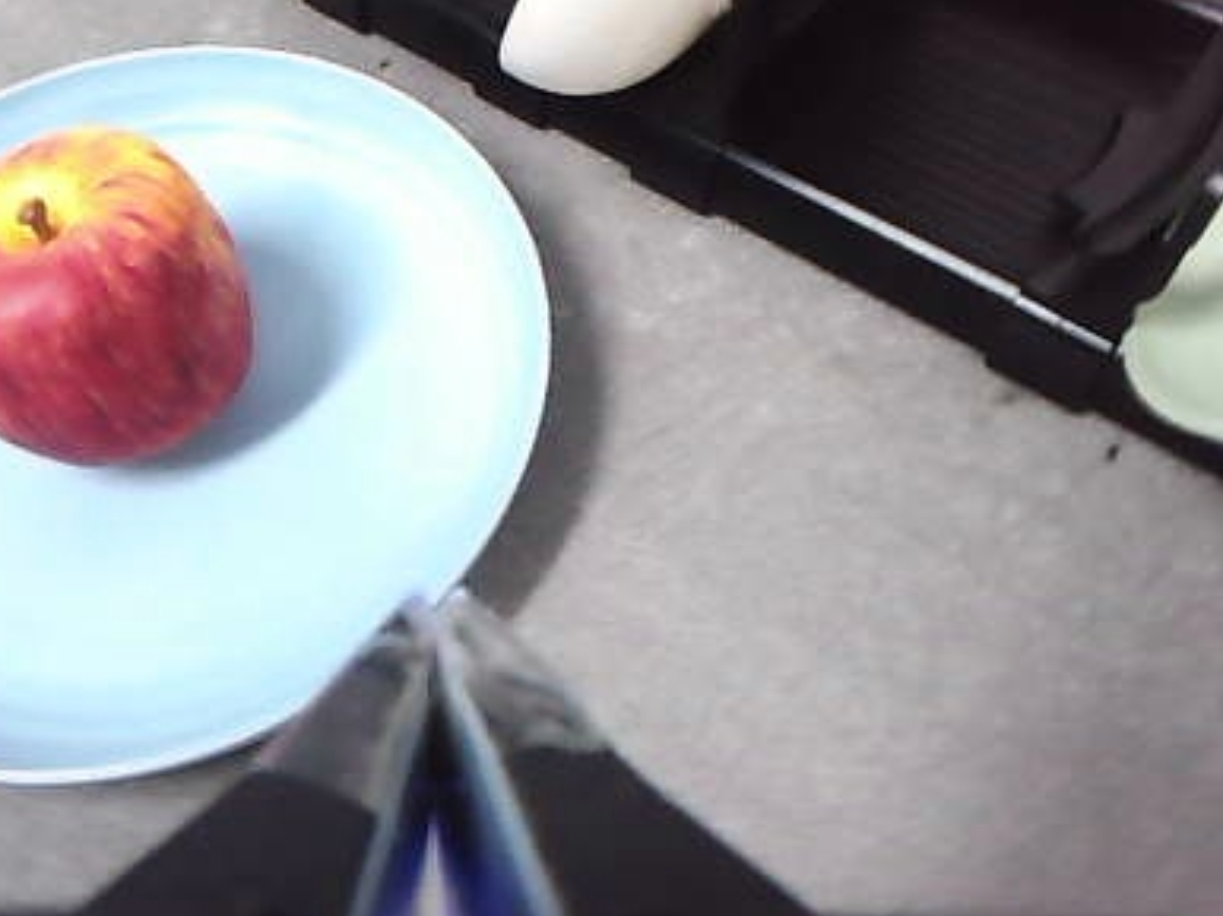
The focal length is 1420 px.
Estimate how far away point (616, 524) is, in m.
0.323
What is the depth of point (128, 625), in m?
0.317
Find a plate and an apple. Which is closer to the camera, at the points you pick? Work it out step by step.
Plate: at (315, 464), depth ≈ 33.4 cm
Apple: at (74, 296), depth ≈ 28.7 cm
Compare the depths: 28.7 < 33.4
Answer: apple
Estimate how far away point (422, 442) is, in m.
0.332
